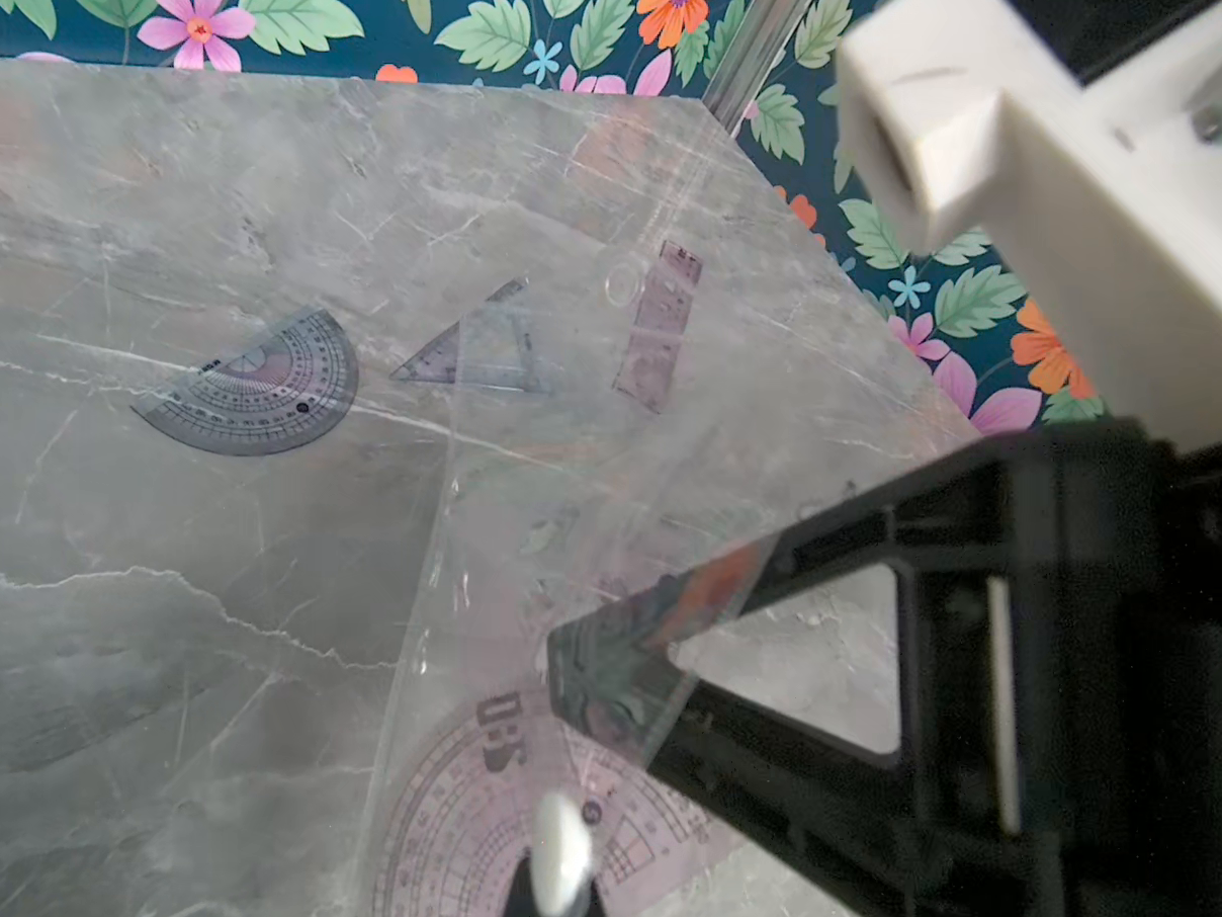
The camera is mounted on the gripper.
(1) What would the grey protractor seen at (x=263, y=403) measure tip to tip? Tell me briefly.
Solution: Maybe 3.4 inches.
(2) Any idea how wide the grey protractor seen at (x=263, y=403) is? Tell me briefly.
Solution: About 1.9 inches.
